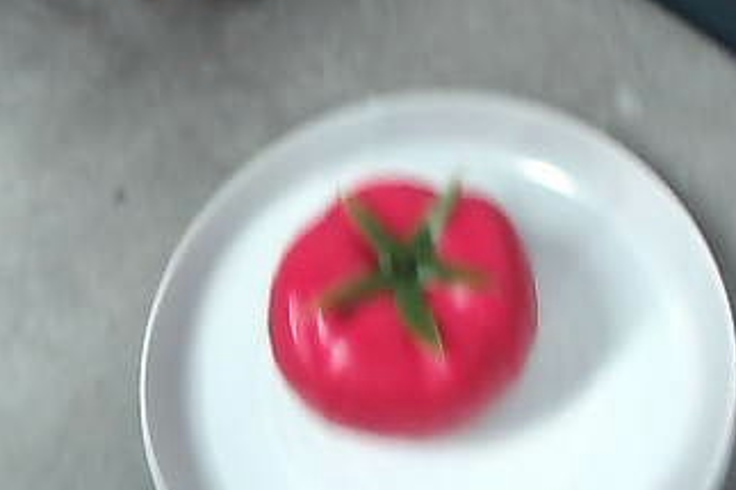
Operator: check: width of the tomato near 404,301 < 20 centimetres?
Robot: Yes.
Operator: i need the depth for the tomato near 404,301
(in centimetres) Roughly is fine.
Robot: 30
